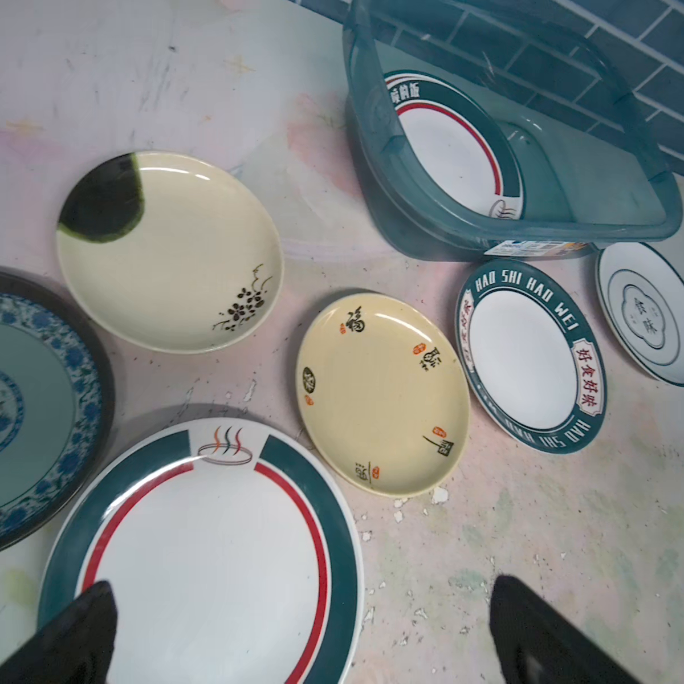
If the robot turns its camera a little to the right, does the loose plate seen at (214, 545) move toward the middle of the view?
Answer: no
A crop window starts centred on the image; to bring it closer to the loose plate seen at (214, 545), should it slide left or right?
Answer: left
